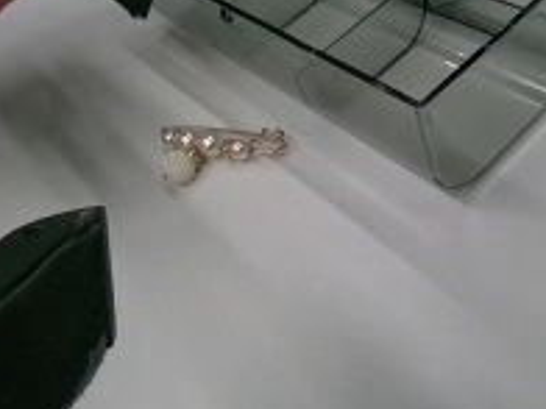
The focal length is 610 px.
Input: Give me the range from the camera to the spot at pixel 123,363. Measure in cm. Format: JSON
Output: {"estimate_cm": 18.9}
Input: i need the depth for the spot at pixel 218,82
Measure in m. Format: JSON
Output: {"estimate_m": 0.254}
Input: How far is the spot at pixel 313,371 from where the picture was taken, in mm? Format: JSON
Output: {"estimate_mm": 164}
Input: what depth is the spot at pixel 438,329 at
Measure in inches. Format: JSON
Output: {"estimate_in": 6.2}
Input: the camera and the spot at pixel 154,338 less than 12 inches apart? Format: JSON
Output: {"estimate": true}
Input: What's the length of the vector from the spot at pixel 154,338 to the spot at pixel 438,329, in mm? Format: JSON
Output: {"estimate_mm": 86}
